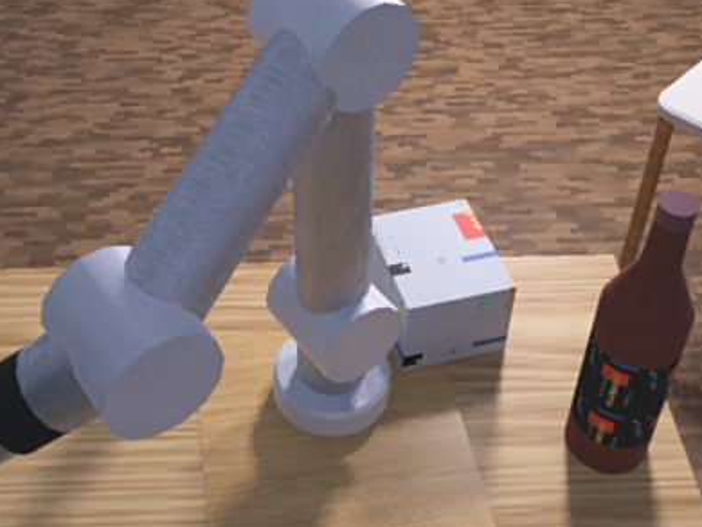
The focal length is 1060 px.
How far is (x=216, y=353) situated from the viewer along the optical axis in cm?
68.0

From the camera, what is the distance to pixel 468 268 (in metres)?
1.059

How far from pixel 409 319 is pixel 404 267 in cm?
5.8

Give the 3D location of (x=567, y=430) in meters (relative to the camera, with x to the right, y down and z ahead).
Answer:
(0.202, 0.155, 1.022)

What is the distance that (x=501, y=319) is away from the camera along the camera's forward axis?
3.516 ft

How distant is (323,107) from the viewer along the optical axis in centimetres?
72.5

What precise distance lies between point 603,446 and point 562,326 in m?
0.179

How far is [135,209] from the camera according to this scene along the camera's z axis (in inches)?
89.27

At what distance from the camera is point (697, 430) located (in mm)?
1913

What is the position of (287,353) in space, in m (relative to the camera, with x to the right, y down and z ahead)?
(-0.063, 0.088, 1.049)

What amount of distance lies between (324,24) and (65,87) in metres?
2.011

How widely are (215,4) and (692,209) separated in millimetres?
2240

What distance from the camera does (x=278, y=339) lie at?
3.632ft

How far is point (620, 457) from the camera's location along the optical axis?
991 millimetres

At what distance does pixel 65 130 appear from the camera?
96.58 inches

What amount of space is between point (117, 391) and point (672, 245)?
44.1 centimetres

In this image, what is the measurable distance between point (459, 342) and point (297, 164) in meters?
0.407

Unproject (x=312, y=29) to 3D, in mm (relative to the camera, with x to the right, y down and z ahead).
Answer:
(-26, -159, 712)
